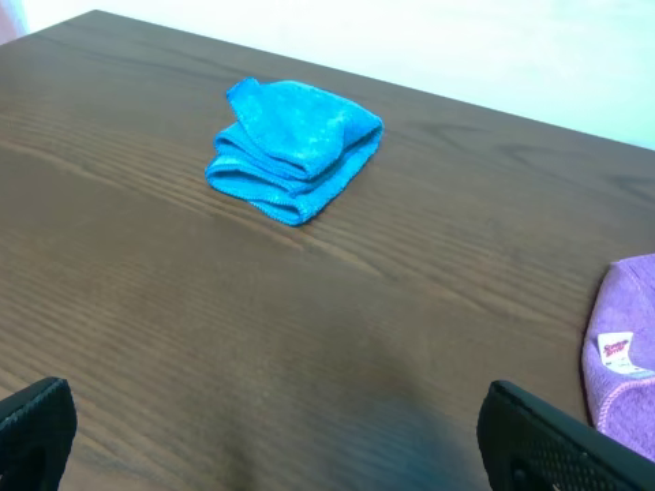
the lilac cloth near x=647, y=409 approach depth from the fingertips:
12.3 centimeters.
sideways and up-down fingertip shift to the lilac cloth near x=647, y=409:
Right by 22.5 centimeters / down by 13.2 centimeters.
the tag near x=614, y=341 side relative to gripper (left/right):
Right.
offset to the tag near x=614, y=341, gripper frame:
Right by 22.3 centimeters / down by 10.9 centimeters / forward by 15.9 centimeters.
